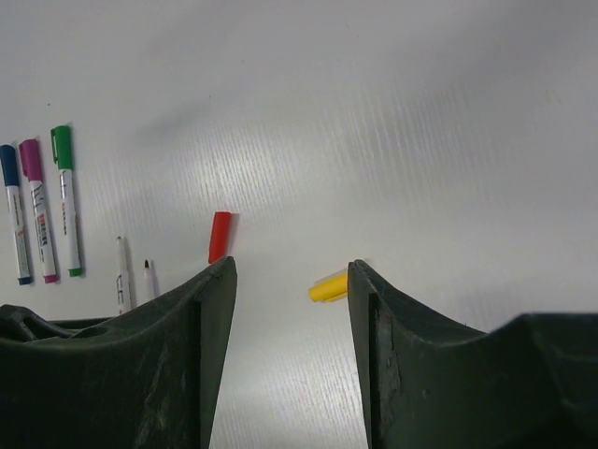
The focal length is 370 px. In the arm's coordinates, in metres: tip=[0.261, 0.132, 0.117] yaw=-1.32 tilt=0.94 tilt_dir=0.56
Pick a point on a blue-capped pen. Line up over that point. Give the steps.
Blue-capped pen: at (7, 152)
Spot straight below the gripper: (361, 246)
Offset right in the image ~ -0.358 m
Offset up in the image ~ 0.085 m
Image right, in the arm's axes = (cos(yaw), sin(yaw)) = (cos(-1.32), sin(-1.32)) = (0.248, -0.969)
Image up, in the arm's axes = (-sin(yaw), cos(yaw)) = (0.969, 0.248)
Move = offset right * image right + offset up * image up = -0.358 * (0.248, -0.969) + 0.085 * (0.969, 0.248) = (-0.006, 0.368) m
New position = tip + move = (0.261, 0.132) + (-0.006, 0.368) = (0.255, 0.500) m
Distance to move = sqrt((-0.006)**2 + 0.368**2) = 0.368 m
Lined up before the move (within 0.02 m)? 0.368 >= 0.02, so no
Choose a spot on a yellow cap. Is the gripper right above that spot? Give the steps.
Yellow cap: at (331, 290)
Spot straight below the gripper: (361, 246)
Offset right in the image ~ -0.019 m
Offset up in the image ~ -0.030 m
Image right, in the arm's axes = (cos(yaw), sin(yaw)) = (cos(-1.32), sin(-1.32)) = (0.248, -0.969)
Image up, in the arm's axes = (-sin(yaw), cos(yaw)) = (0.969, 0.248)
Move = offset right * image right + offset up * image up = -0.019 * (0.248, -0.969) + (-0.030) * (0.969, 0.248) = (-0.034, 0.011) m
New position = tip + move = (0.261, 0.132) + (-0.034, 0.011) = (0.227, 0.143) m
Distance to move = sqrt((-0.034)**2 + 0.011**2) = 0.036 m
Lined up (within 0.02 m)? 0.036 >= 0.02, so no
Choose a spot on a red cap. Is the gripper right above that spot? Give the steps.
Red cap: at (220, 228)
Spot straight below the gripper: (361, 246)
Offset right in the image ~ -0.106 m
Offset up in the image ~ 0.011 m
Image right, in the arm's axes = (cos(yaw), sin(yaw)) = (cos(-1.32), sin(-1.32)) = (0.248, -0.969)
Image up, in the arm's axes = (-sin(yaw), cos(yaw)) = (0.969, 0.248)
Move = offset right * image right + offset up * image up = -0.106 * (0.248, -0.969) + 0.011 * (0.969, 0.248) = (-0.016, 0.105) m
New position = tip + move = (0.261, 0.132) + (-0.016, 0.105) = (0.245, 0.237) m
Distance to move = sqrt((-0.016)**2 + 0.105**2) = 0.106 m
Lined up (within 0.02 m)? 0.106 >= 0.02, so no
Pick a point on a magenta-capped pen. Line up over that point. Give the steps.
Magenta-capped pen: at (30, 147)
Spot straight below the gripper: (361, 246)
Offset right in the image ~ -0.323 m
Offset up in the image ~ 0.087 m
Image right, in the arm's axes = (cos(yaw), sin(yaw)) = (cos(-1.32), sin(-1.32)) = (0.248, -0.969)
Image up, in the arm's axes = (-sin(yaw), cos(yaw)) = (0.969, 0.248)
Move = offset right * image right + offset up * image up = -0.323 * (0.248, -0.969) + 0.087 * (0.969, 0.248) = (0.004, 0.335) m
New position = tip + move = (0.261, 0.132) + (0.004, 0.335) = (0.265, 0.467) m
Distance to move = sqrt(0.004**2 + 0.335**2) = 0.335 m
Lined up before the move (within 0.02 m)? 0.335 >= 0.02, so no
